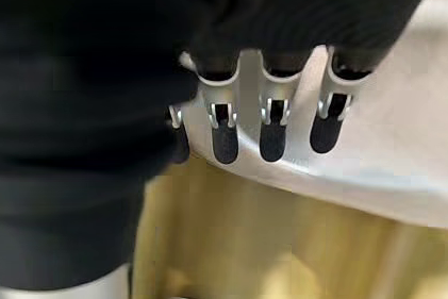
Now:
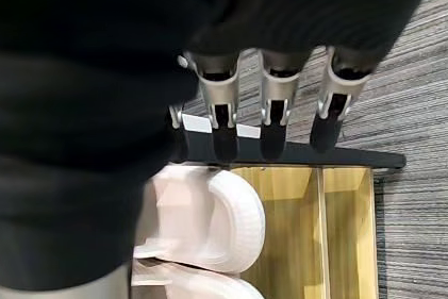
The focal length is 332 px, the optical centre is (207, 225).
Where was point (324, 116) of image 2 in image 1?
on the gripper
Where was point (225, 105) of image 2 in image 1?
on the gripper
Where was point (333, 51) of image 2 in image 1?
on the gripper
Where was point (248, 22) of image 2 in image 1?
on the gripper
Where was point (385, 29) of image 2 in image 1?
on the gripper
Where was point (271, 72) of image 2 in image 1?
on the gripper
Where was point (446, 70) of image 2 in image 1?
out of view
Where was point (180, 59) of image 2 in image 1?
on the gripper
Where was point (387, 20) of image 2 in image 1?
on the gripper
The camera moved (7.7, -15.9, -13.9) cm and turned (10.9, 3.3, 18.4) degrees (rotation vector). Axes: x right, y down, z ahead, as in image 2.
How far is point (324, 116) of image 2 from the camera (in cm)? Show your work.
Match in image 1: it moves with the camera, so can't triangulate
Depth by eye ≈ 14.5 cm
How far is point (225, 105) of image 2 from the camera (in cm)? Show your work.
Match in image 1: it moves with the camera, so can't triangulate
Depth by eye ≈ 14.4 cm
